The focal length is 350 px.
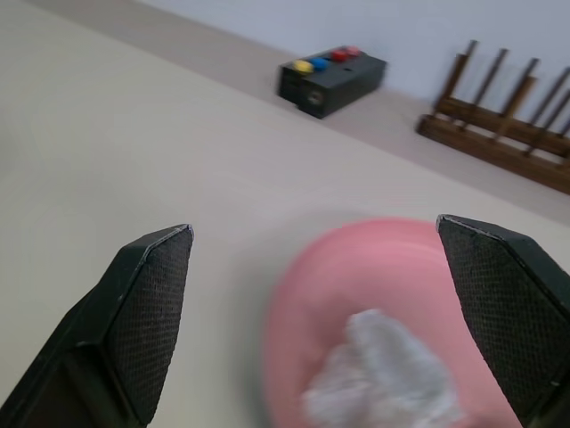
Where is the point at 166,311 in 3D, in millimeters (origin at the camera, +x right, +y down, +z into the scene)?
(-26, 22, 79)

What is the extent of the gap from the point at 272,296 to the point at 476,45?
436mm

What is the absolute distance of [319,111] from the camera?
0.422 metres

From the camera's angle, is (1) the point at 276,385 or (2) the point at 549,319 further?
(1) the point at 276,385

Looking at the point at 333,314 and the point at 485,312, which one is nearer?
the point at 485,312

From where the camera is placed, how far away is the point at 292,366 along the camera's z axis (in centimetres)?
17.1

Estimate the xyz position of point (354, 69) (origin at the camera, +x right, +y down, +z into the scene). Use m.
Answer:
(0.098, -0.190, 0.465)

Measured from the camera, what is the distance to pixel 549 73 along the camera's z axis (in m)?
0.427

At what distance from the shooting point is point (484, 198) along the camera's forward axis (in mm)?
350

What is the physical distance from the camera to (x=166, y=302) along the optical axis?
80 mm

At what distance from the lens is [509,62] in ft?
1.450

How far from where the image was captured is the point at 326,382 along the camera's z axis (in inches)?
6.85

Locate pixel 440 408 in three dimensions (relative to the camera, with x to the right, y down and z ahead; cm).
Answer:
(6.9, 8.4, 14.8)

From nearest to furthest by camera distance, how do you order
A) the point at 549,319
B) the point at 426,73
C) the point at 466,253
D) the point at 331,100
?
the point at 549,319
the point at 466,253
the point at 331,100
the point at 426,73

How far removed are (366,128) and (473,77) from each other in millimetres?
182

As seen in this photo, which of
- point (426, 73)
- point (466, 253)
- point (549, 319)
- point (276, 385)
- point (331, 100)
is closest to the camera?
point (549, 319)

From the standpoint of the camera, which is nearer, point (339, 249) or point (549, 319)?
point (549, 319)

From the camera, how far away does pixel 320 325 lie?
0.196 meters

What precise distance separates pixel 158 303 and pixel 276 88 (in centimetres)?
44.2

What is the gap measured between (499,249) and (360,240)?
0.535 ft

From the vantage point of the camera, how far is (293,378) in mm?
167

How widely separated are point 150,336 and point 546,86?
1.785 feet

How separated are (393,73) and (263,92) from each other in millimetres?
210
